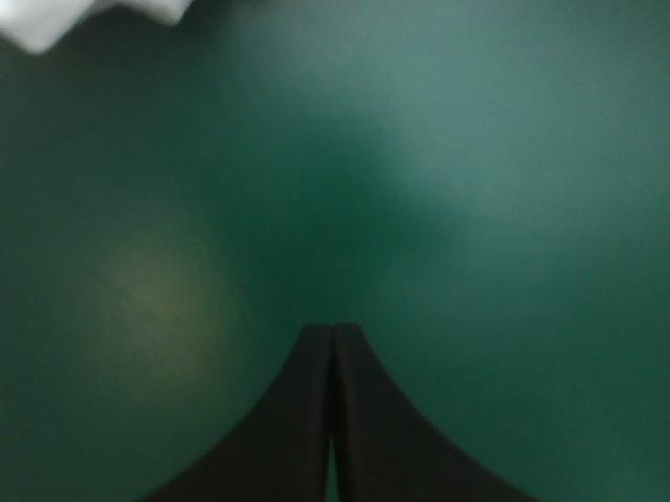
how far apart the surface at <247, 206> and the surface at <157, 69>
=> 6.3 centimeters.
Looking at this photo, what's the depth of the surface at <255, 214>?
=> 21.1 centimeters.
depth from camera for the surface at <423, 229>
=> 20.8 centimeters.
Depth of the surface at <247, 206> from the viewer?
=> 21.1 centimeters.
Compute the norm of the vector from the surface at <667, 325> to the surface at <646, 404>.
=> 3.5 centimeters.
